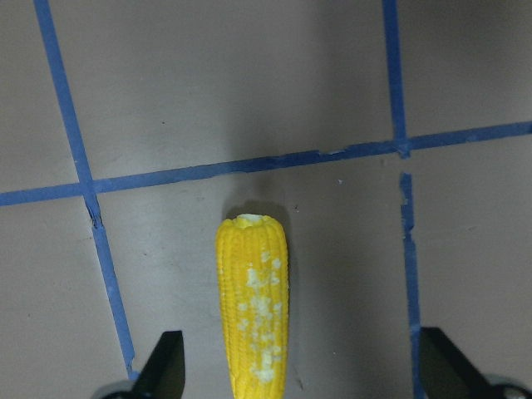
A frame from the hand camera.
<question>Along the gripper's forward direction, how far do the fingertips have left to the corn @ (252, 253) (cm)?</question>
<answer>9.9 cm</answer>
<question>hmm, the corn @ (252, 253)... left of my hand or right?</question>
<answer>Left</answer>
